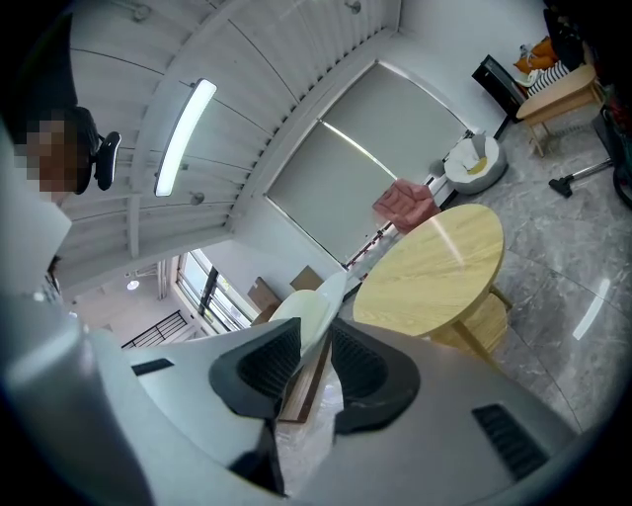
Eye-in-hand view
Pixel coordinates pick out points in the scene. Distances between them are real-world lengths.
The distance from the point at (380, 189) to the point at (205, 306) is 648.2 cm.
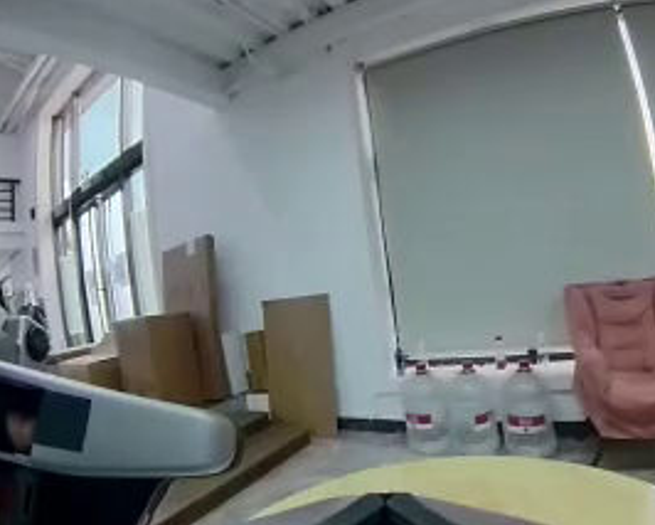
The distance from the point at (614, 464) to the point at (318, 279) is 201.6 cm.
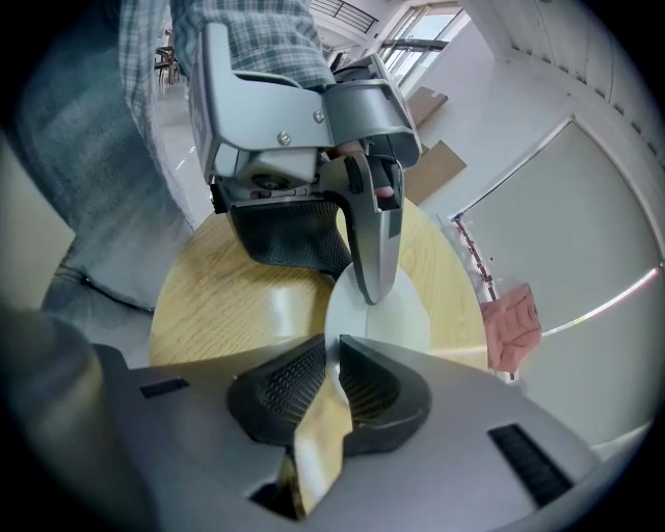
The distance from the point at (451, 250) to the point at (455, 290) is 12.4 cm.
